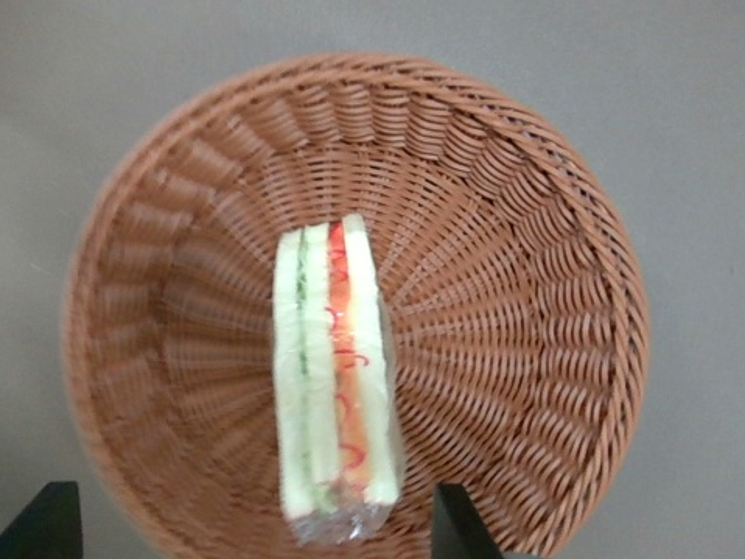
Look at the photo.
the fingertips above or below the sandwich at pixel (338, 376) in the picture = below
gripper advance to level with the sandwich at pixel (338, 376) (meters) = 0.10
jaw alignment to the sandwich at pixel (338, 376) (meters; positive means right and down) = 0.03, 0.00
